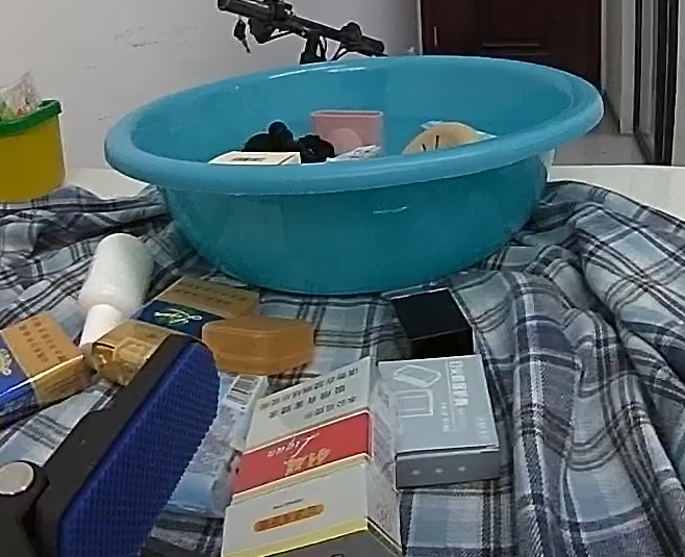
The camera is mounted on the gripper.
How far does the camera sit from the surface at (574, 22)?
Around 366.6 cm.
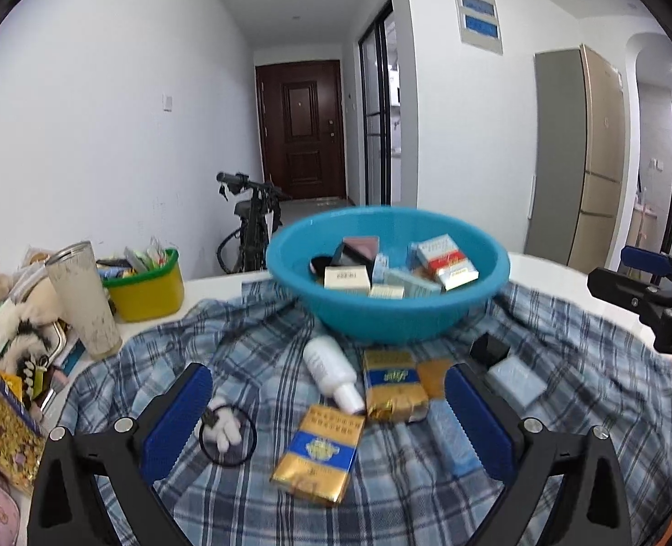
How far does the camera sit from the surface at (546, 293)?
Around 37.9 cm.
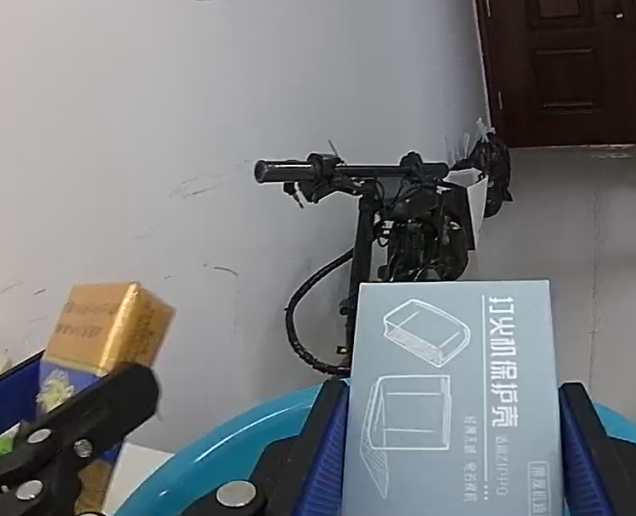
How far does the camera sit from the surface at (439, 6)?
Around 266.7 cm.
